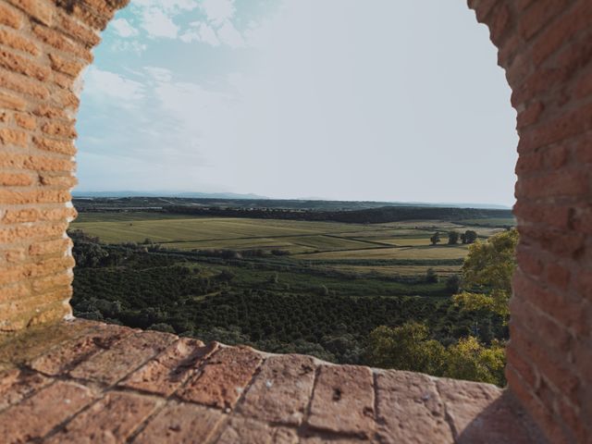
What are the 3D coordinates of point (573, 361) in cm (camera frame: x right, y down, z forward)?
(122, 61, 147)

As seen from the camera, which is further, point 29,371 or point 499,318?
point 499,318

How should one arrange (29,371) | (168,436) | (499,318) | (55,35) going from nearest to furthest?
(168,436) < (29,371) < (55,35) < (499,318)

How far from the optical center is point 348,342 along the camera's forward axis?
28.2 m

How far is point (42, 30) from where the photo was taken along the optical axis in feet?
7.88

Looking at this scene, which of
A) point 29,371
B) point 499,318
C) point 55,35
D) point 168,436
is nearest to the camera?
point 168,436

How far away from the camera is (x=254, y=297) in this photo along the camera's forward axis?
4331 cm

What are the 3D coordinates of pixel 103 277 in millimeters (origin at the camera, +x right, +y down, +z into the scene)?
(-27534, 7857, 47594)

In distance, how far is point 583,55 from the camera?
1392 millimetres

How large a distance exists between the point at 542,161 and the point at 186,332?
30.9 metres

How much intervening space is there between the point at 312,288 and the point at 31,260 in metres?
45.7

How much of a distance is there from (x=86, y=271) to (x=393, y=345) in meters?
49.2

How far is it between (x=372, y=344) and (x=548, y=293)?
18485 millimetres

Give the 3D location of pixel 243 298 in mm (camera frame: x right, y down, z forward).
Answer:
(-6702, 9786, 42750)

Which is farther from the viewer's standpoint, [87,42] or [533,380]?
[87,42]

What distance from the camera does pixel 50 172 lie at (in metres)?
2.60

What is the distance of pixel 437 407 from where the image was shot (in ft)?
6.15

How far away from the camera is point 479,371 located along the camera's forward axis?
11.2 metres

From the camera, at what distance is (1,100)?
220 centimetres

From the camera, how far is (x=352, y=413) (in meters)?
1.79

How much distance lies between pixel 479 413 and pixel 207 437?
4.76 ft

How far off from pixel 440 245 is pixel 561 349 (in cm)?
7351

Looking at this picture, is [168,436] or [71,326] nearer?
[168,436]
